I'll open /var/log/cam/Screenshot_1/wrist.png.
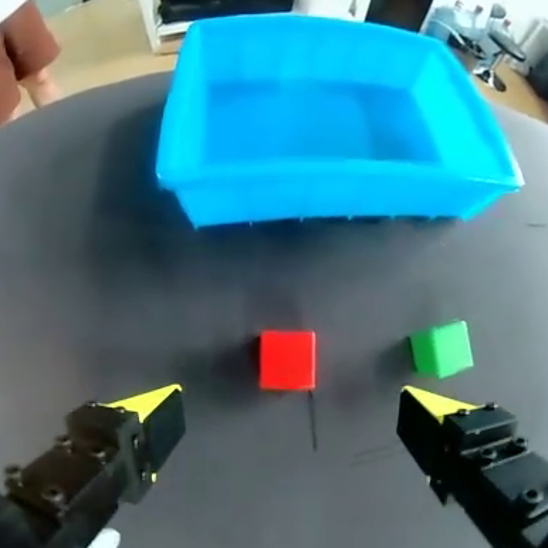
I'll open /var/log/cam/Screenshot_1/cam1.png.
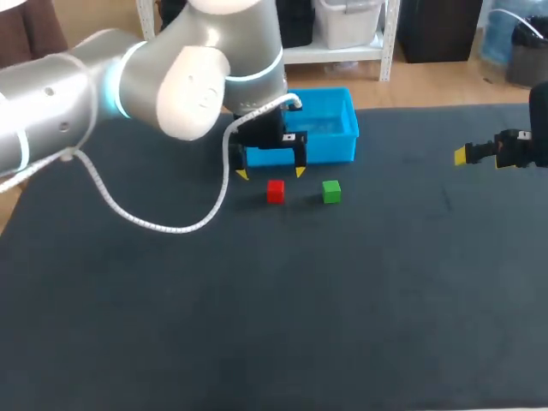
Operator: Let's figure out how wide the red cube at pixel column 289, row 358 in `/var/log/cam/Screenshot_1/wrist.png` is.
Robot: Around 3.1 cm across.
